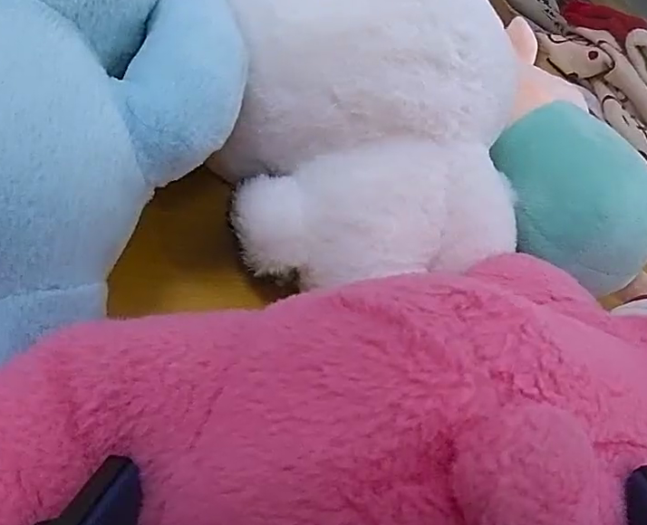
Input: From this vantage point, how far off is the big pink plush bear at (380, 490)?
Output: 9.3cm
Input: Would you say the surface at (311, 461) lies more than 20cm from where the camera is?
Output: Nope
Input: Please report the distance between the lens and the surface at (333, 383).
Output: 10.6cm
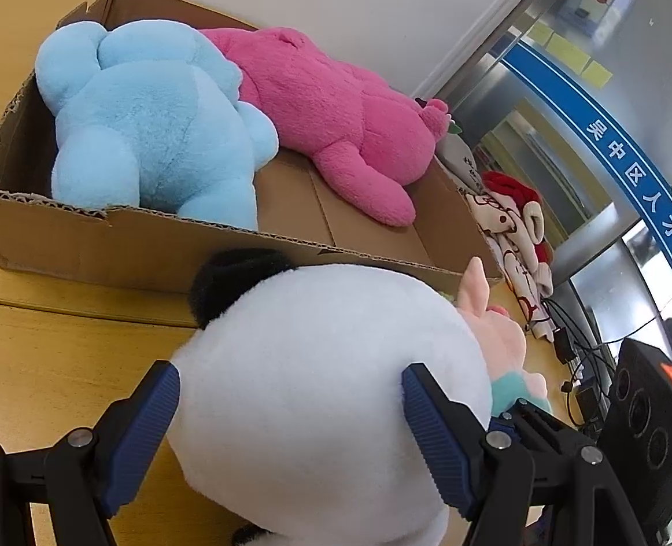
Input: From this vantage point, how far off is the blue plush at (153, 128)?
Output: 14.0cm
Input: Would you say the cardboard box at (148, 244) lies more than 21cm from where the camera is?
Output: Nope
Input: Please report the distance between the lens and the pink plush at (333, 117).
Output: 33.2cm
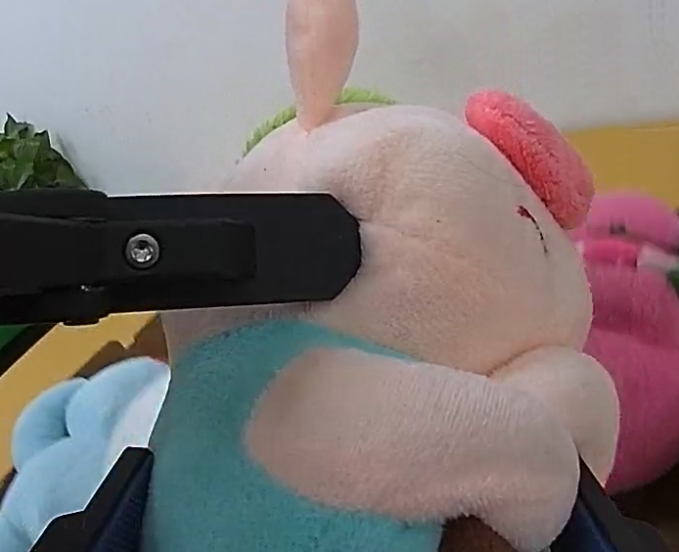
Input: From this vantage point, how far off is the surface at (551, 35)?
Output: 70.3cm
Input: Would you say the surface at (316, 156) lies more than 30cm from where the camera is?
Output: Nope
Input: Please report the distance between the lens and the surface at (31, 372).
Output: 72.3cm
